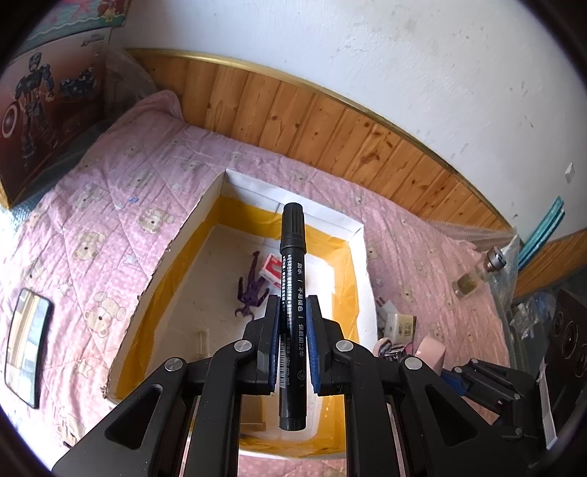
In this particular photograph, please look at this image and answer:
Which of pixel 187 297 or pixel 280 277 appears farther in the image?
pixel 280 277

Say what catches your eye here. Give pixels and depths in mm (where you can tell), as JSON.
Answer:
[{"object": "phone", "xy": [26, 341]}, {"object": "glass bottle", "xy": [477, 273]}, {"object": "small white tube", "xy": [201, 339], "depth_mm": 255}, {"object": "black marker", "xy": [292, 257], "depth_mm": 127}, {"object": "red-and-white small carton", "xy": [272, 270], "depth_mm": 327}, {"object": "open white box", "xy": [358, 235], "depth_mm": 328}]

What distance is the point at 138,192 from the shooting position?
357 mm

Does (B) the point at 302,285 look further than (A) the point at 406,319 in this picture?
No

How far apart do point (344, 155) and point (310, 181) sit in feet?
0.463

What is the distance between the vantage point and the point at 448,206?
26.28 inches

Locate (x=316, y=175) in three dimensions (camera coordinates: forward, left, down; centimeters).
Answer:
(61.3, -7.3, -19.2)

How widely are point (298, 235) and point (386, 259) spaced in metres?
0.422

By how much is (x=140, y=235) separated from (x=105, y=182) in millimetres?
179

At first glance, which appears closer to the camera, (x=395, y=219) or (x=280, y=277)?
(x=280, y=277)

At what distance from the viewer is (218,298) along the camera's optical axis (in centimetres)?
30.1

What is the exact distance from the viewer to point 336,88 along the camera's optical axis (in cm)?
47.5

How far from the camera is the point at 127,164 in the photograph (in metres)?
0.386

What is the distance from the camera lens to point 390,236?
1.857 ft

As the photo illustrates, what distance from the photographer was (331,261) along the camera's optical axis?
15.27 inches

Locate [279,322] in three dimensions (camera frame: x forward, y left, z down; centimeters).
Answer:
(10.8, 0.5, 3.9)

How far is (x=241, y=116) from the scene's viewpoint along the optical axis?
551 millimetres

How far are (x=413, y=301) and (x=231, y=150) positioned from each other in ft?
1.908
